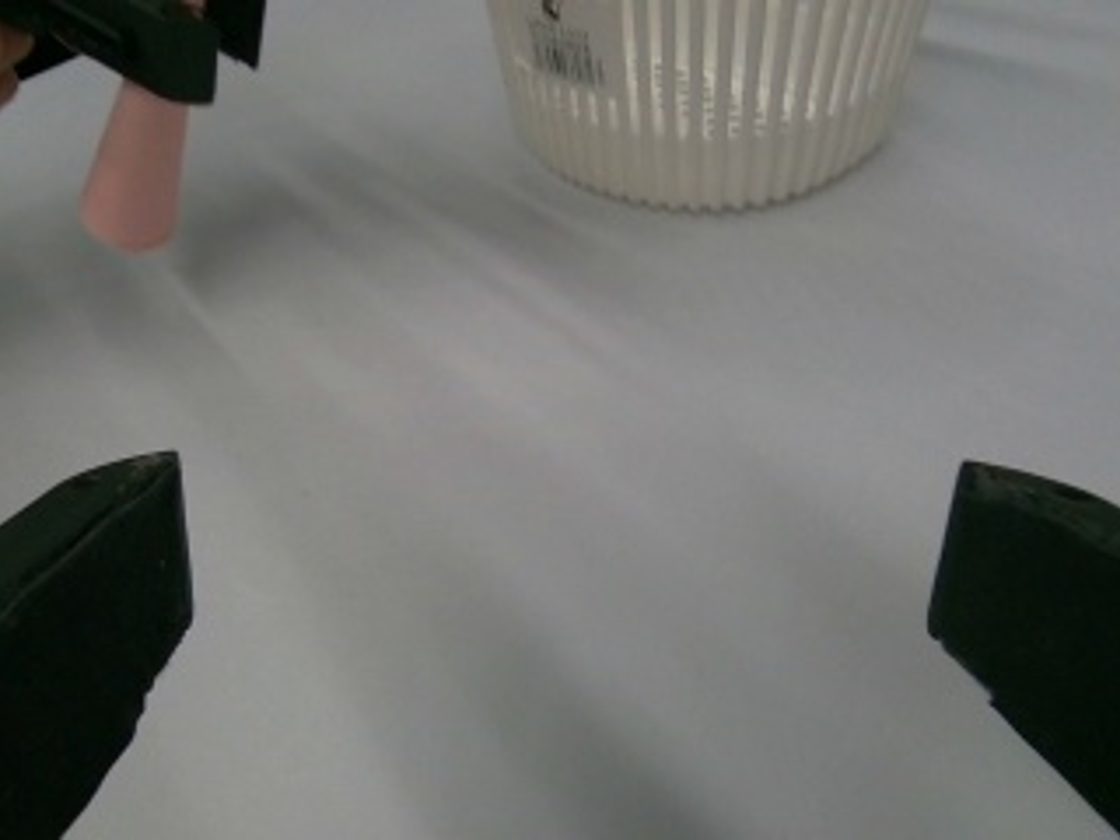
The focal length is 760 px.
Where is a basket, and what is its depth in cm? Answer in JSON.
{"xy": [712, 89], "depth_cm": 22.6}
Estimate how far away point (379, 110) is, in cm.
35.7
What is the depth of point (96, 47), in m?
0.189
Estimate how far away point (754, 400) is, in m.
0.213
